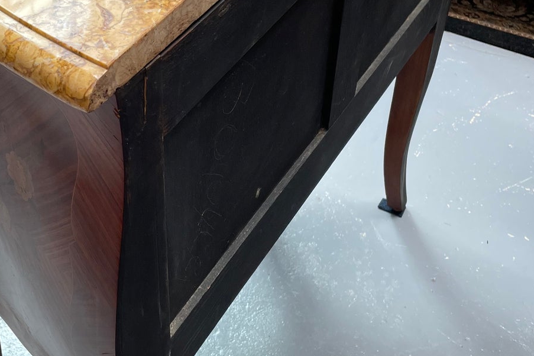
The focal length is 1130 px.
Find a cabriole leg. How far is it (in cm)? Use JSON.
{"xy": [405, 123], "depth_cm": 192.8}
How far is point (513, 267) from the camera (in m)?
1.95
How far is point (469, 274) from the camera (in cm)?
193.8
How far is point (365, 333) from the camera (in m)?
1.84
